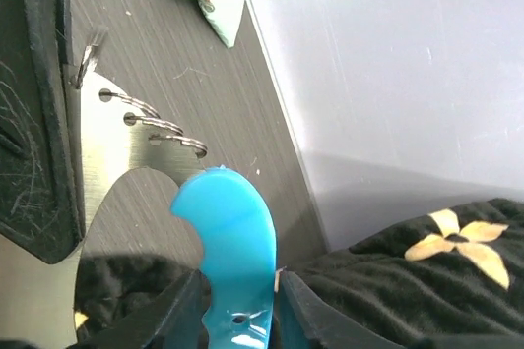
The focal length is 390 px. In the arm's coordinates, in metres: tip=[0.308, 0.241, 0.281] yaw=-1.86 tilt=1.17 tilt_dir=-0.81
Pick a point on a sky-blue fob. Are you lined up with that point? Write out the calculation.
Sky-blue fob: pixel (229, 276)
Where the gripper would land if it went straight down: (239, 277)
Offset right in the image ~ -0.010 m
Offset up in the image ~ 0.001 m
Image right, in the arm's axes = (cos(yaw), sin(yaw)) = (cos(-1.86), sin(-1.86)) = (-0.285, -0.958)
Image up, in the arm's axes = (-sin(yaw), cos(yaw)) = (0.958, -0.285)
Move = offset right * image right + offset up * image up = -0.010 * (-0.285, -0.958) + 0.001 * (0.958, -0.285) = (0.004, 0.009) m
Target = tip + move = (0.308, 0.241) + (0.004, 0.009) = (0.312, 0.250) m
Distance to move = sqrt(0.004**2 + 0.009**2) = 0.010 m
Lined up (within 0.02 m)? 0.010 < 0.02, so yes
